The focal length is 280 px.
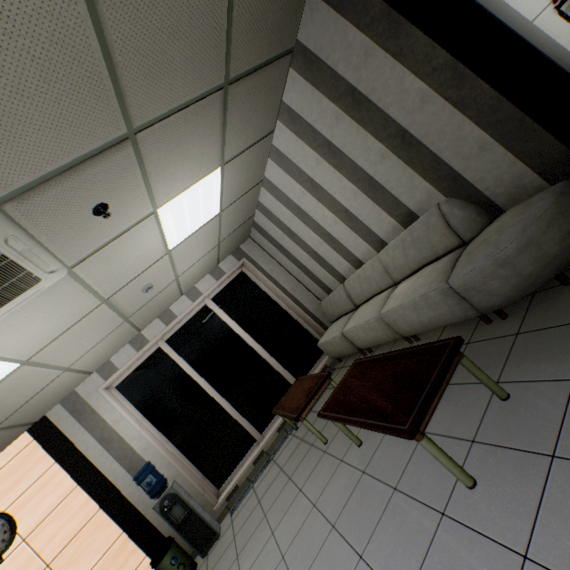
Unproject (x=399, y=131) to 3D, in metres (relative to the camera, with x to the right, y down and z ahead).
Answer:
(1.15, -1.54, 2.85)

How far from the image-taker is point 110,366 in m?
5.07

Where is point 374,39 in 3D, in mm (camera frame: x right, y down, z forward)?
(777, -2129, 2473)

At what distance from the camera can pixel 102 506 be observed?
14.4 ft

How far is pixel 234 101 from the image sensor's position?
2.81 meters

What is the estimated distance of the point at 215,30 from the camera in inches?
82.0

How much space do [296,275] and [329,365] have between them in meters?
2.06

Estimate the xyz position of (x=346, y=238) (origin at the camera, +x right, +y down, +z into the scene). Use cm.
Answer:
(95, -73, 445)

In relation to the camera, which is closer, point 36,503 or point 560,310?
point 560,310

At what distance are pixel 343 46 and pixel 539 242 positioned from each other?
2.42m

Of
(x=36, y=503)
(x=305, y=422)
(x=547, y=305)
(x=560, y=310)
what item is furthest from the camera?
(x=36, y=503)

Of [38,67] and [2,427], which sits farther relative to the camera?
[2,427]

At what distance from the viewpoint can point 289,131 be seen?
3.76 metres

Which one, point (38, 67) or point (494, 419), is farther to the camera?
point (494, 419)

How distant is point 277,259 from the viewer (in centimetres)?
645

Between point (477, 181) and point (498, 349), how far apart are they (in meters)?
1.55

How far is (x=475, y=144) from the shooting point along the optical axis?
8.25 ft

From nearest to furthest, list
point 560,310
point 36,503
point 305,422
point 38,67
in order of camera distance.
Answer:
point 38,67 < point 560,310 < point 305,422 < point 36,503

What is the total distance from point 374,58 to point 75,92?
7.88ft

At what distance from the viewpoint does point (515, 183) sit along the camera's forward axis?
2.51m

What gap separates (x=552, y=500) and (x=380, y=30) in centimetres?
337

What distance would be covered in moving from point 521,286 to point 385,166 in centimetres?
180

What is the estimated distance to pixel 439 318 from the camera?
3057 millimetres
